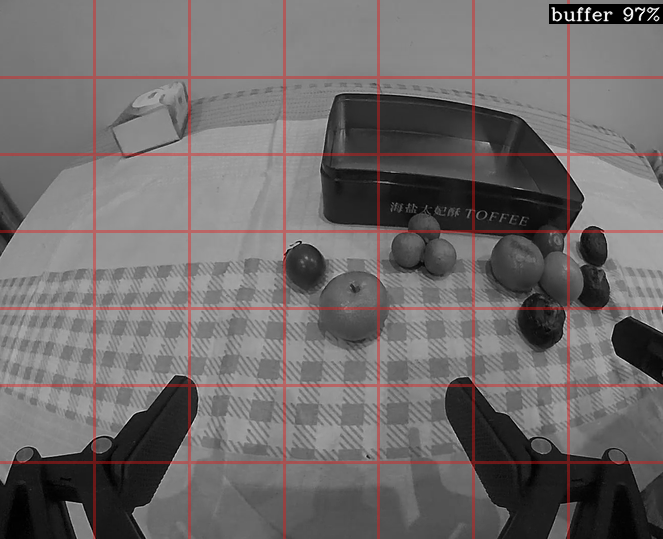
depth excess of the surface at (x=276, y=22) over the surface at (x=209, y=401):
232 millimeters
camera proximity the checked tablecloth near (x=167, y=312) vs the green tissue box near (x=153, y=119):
The checked tablecloth
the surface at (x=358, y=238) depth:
244 millimeters
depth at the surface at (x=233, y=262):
233 millimeters
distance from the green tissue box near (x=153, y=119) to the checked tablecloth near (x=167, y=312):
306 millimeters
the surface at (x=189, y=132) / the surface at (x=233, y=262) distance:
295 millimeters
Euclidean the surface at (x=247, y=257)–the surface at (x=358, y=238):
87 millimeters
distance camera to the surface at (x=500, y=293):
208 millimeters
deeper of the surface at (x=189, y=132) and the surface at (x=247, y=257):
The surface at (x=189, y=132)
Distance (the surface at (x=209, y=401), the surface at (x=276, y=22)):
544 millimeters
